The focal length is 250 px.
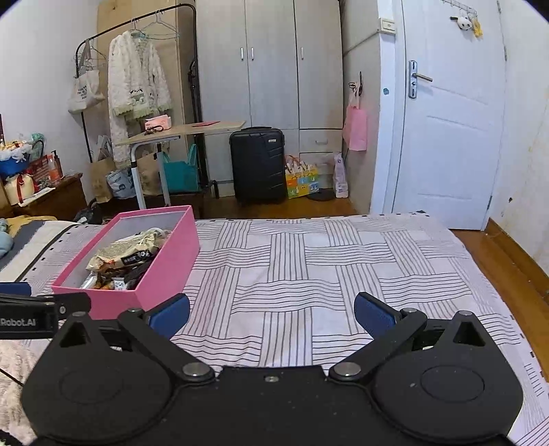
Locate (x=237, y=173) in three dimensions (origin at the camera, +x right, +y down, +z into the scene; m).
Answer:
(-0.226, -0.447, 1.716)

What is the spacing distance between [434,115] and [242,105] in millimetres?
1287

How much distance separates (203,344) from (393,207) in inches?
56.07

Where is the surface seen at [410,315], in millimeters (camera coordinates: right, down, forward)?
(52, 28, 82)

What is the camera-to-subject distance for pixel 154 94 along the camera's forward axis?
1462mm

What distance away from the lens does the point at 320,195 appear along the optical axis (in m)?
1.951

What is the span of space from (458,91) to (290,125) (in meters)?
1.234

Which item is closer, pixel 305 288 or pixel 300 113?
pixel 305 288

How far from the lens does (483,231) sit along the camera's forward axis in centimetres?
143.0

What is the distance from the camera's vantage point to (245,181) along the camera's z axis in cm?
175.0

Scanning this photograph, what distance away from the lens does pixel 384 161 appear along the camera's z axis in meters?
1.307

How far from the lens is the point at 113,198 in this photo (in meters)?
1.785

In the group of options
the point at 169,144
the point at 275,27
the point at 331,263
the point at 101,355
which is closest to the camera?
the point at 101,355

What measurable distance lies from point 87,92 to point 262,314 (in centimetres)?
196.2

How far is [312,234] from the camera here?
626mm

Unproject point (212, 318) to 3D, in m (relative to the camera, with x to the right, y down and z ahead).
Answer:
(-0.097, 0.134, 0.410)

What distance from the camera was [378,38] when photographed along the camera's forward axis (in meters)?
0.964

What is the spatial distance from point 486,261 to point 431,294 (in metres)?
1.272

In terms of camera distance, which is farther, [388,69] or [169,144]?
[169,144]

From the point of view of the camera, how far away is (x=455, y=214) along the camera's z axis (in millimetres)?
1406

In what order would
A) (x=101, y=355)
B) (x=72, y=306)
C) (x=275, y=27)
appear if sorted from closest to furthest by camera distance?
(x=101, y=355), (x=72, y=306), (x=275, y=27)

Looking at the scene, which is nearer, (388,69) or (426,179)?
(388,69)

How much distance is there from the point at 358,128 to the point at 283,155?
0.550 m
